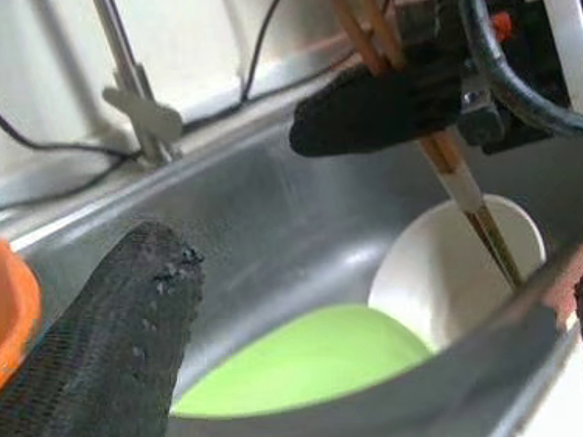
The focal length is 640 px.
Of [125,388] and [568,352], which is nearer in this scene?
[125,388]

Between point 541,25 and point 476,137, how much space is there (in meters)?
0.043

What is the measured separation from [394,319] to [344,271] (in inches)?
5.11

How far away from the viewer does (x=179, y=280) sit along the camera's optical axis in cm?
9.4

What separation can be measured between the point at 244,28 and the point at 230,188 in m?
0.236

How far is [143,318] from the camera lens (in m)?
0.081

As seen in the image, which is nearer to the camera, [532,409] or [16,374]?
[16,374]

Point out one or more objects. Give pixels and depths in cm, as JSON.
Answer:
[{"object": "white round bowl", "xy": [434, 282], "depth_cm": 53.5}]

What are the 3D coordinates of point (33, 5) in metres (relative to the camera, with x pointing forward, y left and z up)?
(0.554, 0.221, 0.182)

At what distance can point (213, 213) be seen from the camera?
0.566 meters

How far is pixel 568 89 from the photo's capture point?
0.194 metres

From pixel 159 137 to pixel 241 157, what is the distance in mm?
79

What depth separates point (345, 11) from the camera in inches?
8.92

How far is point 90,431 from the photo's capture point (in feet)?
0.213

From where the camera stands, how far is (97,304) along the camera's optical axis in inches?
3.07

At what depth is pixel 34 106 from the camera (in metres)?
0.565

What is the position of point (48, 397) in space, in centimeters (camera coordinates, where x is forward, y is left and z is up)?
(6.4, 2.5, -1.8)

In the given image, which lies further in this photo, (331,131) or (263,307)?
(263,307)
